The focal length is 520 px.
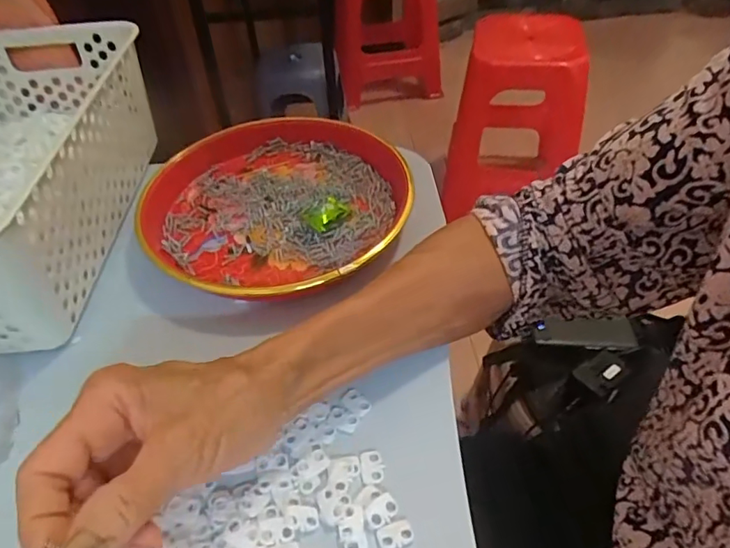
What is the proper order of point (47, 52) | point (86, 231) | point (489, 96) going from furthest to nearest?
point (489, 96)
point (47, 52)
point (86, 231)

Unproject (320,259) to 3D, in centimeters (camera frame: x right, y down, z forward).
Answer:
(-3.4, -1.2, 40.1)

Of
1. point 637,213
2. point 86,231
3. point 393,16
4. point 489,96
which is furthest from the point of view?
point 393,16

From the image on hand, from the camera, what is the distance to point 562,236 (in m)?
0.336

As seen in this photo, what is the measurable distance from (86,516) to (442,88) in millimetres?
2521

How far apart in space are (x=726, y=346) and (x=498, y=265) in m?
0.127

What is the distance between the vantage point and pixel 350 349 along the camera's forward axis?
0.288 meters

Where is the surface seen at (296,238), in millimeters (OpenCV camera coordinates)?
(-55, -28, 417)

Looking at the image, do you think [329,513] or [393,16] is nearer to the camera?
[329,513]

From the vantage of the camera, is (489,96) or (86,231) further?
(489,96)

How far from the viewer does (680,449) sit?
28.8cm

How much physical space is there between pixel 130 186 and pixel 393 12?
2055mm

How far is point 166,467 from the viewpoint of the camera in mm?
208

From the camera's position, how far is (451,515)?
0.888 ft

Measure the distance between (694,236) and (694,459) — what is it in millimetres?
123

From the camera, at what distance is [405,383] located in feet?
1.082

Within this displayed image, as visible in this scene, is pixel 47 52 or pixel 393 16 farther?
pixel 393 16

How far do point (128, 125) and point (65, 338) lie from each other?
214 millimetres

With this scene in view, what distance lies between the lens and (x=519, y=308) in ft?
1.139

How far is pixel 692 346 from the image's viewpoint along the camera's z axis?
1.003 feet

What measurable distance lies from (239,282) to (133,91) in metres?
0.244

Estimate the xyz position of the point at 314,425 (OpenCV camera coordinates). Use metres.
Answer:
(-0.030, 0.089, 0.308)

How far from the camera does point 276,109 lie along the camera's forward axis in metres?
2.011
